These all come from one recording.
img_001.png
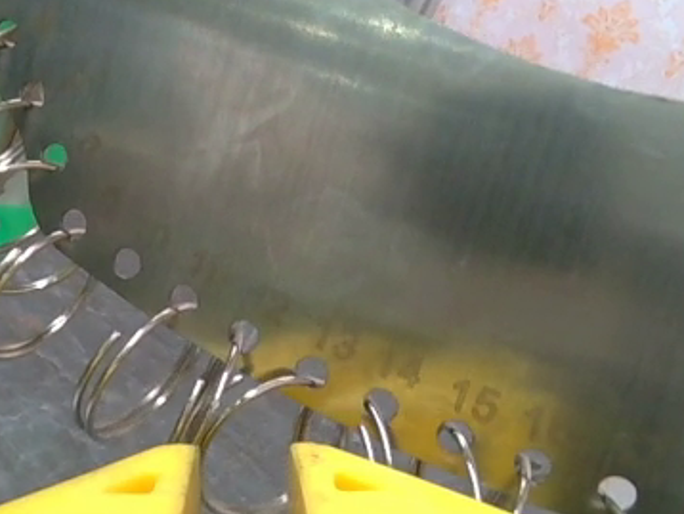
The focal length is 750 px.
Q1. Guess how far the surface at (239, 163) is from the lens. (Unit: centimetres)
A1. Estimated at 9.9 cm.

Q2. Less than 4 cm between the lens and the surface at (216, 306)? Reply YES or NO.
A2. NO

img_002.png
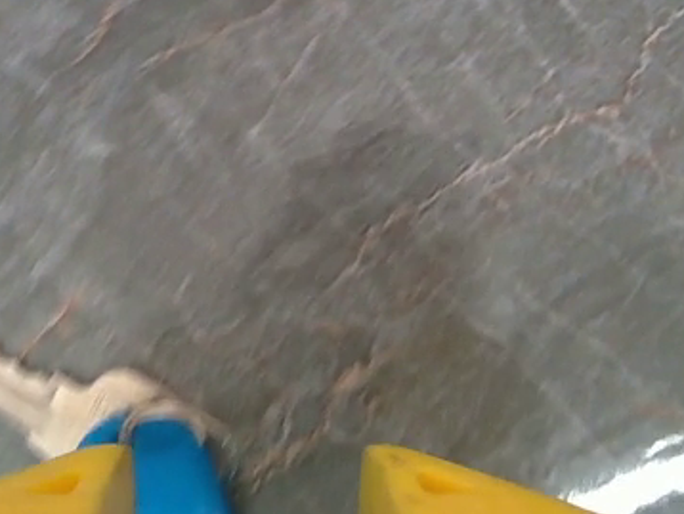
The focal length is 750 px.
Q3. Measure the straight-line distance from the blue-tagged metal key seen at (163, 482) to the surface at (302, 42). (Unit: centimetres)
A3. approx 6.7 cm

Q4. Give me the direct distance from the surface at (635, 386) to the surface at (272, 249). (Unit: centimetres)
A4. About 5.4 cm apart.

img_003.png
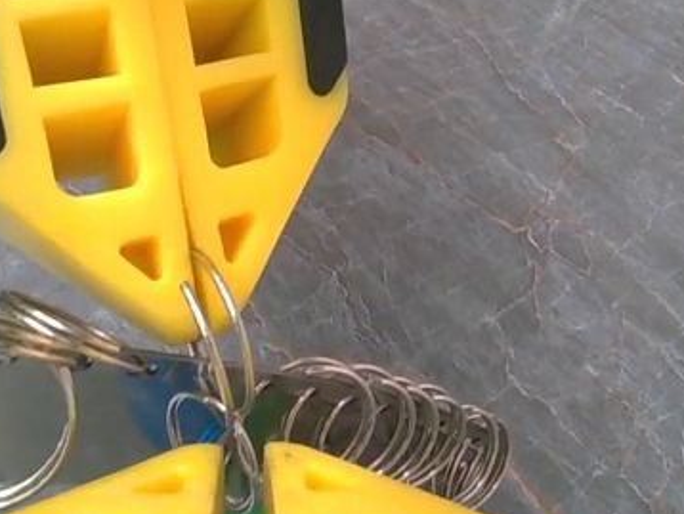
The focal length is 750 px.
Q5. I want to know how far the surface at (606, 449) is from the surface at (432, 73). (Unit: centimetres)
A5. Approximately 20.3 cm.

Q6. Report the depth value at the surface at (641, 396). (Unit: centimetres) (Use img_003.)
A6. It's 29.0 cm away.

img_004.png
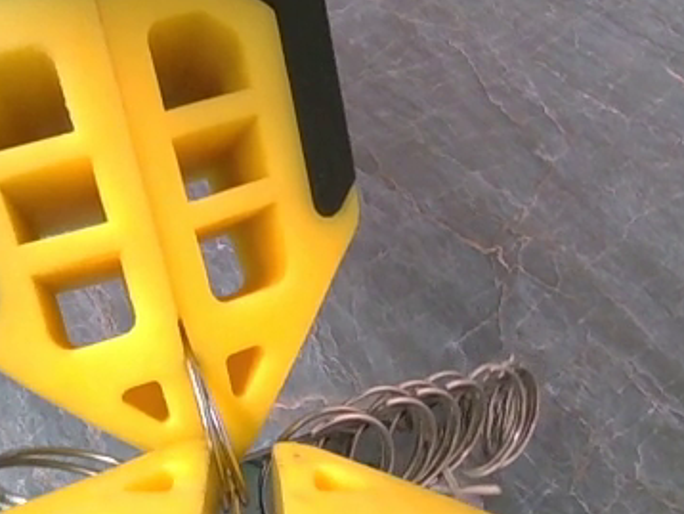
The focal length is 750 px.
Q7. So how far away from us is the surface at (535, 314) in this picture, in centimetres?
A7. 32.5 cm from the camera.

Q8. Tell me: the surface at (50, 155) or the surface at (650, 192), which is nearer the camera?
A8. The surface at (50, 155).

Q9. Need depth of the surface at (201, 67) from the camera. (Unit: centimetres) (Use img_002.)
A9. Roughly 10.9 cm.

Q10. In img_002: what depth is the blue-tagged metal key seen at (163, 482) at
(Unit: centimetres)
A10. That's 10.9 cm.

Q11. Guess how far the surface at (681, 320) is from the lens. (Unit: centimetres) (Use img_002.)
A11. Roughly 10.9 cm.

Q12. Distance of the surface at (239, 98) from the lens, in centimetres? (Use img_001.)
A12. The surface at (239, 98) sits about 9.9 cm away.

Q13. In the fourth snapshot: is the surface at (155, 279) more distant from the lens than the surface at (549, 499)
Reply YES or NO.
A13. NO

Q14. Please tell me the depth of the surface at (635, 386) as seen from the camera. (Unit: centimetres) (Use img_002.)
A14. I'd say 11.0 cm.

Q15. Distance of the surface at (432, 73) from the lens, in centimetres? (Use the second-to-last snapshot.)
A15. It's about 38.9 cm away.

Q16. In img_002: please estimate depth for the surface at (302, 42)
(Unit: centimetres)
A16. Somewhere near 10.8 cm.

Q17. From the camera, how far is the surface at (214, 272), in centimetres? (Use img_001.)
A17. The depth is 10.1 cm.

